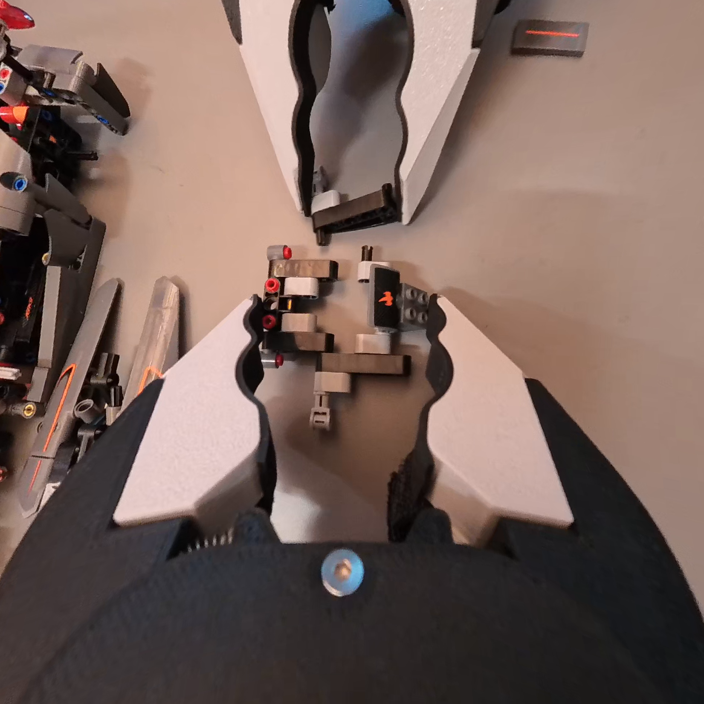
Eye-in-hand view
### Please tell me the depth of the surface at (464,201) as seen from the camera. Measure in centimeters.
Roughly 15.7 cm

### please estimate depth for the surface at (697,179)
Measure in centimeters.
Roughly 14.6 cm

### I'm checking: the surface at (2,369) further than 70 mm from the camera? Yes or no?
Yes

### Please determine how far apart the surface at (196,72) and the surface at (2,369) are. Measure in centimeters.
Roughly 18.1 cm

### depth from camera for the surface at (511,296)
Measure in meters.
Roughly 0.150 m

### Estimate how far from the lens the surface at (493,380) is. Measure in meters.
Roughly 0.090 m

